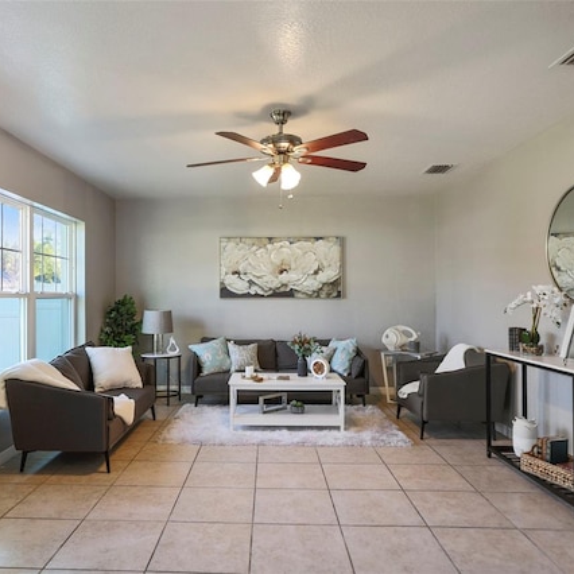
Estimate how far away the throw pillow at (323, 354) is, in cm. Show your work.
Endpoints: (308, 358), (335, 352)
Actual size ≈ 33.3 cm
Apparent size = √((335 − 308)² + (358 − 352)²) = 28 px
Focal length ≈ 480 px
Depth = focal length × actual size ÷ apparent size = 480 × 33.3 ÷ 28 = 570.9 cm
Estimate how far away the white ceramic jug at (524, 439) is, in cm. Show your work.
Endpoints: (519, 416), (521, 456)
Actual size ≈ 30.0 cm
Apparent size = √((521 − 519)² + (456 − 416)²) = 40 px
Depth = focal length × actual size ÷ apparent size = 480 × 30.0 ÷ 40 = 360.0 cm
